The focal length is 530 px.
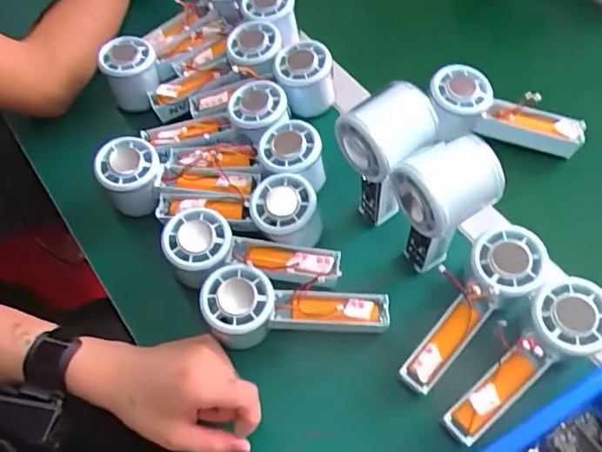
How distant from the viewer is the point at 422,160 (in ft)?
1.226

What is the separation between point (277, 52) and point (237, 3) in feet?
0.304

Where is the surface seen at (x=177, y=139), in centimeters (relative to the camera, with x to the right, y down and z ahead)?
(-12.0, -8.4, 51.9)

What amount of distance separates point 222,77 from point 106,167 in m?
0.155

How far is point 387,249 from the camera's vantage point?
0.506m

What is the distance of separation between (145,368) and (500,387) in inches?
10.64

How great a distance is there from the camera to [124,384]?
0.409 metres

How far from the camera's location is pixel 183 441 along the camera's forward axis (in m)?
0.394

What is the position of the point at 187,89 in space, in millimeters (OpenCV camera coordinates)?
(-120, -144, 563)

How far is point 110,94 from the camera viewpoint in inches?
22.98

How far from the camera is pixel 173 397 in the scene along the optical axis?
15.35 inches

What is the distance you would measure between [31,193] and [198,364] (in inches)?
16.39

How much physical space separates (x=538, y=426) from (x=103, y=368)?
1.078 ft

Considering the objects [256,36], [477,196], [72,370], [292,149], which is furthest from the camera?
[256,36]

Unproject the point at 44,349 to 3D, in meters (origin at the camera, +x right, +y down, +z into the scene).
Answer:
(-0.200, 0.097, 0.415)

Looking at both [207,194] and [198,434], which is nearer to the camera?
[198,434]

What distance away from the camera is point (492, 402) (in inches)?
15.66

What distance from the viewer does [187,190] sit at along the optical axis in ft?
1.657

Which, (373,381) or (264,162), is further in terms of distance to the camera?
(264,162)

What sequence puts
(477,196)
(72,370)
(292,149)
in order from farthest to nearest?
1. (292,149)
2. (72,370)
3. (477,196)

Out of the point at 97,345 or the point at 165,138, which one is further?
the point at 165,138

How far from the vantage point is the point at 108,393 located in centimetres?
41.2

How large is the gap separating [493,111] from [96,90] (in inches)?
16.56
